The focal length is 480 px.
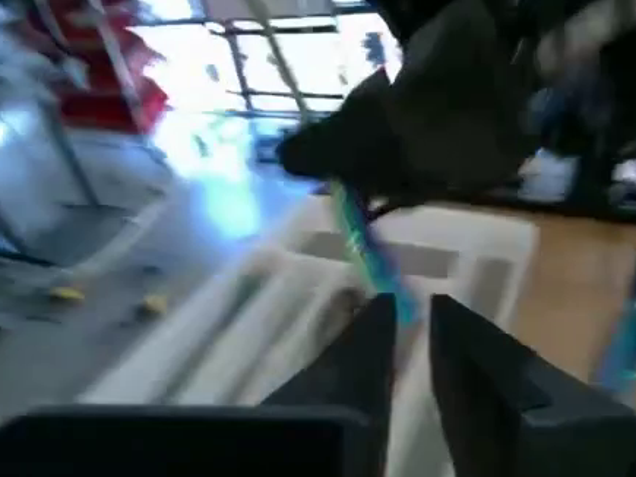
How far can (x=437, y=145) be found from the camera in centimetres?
15.7

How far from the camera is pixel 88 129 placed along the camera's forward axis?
11.848 feet

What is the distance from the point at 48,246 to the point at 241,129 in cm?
186.9

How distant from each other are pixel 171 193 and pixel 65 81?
0.935m

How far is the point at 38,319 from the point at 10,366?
0.303 m

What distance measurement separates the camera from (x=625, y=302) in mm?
458

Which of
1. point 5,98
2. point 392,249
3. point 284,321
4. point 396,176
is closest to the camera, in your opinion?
point 396,176

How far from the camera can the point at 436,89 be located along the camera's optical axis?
0.526 ft

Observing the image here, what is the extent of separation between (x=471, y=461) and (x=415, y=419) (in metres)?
0.352

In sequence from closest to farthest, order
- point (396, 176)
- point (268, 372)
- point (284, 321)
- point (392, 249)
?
point (396, 176)
point (268, 372)
point (284, 321)
point (392, 249)

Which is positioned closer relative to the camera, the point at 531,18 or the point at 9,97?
the point at 531,18

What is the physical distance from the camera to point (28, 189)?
2930 mm

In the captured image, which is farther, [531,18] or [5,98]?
[5,98]

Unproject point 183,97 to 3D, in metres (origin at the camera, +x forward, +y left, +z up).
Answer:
(3.837, 1.051, 1.116)

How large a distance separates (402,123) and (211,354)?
1.289 feet

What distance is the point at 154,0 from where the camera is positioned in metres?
3.323

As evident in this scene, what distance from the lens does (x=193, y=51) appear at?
3.766 meters

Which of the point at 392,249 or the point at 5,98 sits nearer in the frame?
the point at 392,249

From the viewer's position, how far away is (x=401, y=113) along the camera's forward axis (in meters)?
0.154

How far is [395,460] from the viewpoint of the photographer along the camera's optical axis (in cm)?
36.5

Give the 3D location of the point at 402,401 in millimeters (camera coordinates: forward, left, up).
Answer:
(408, -75, -143)

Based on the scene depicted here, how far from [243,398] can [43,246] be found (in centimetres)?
269.7

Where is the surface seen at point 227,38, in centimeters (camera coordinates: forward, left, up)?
(368.1, 68.3, 152.8)
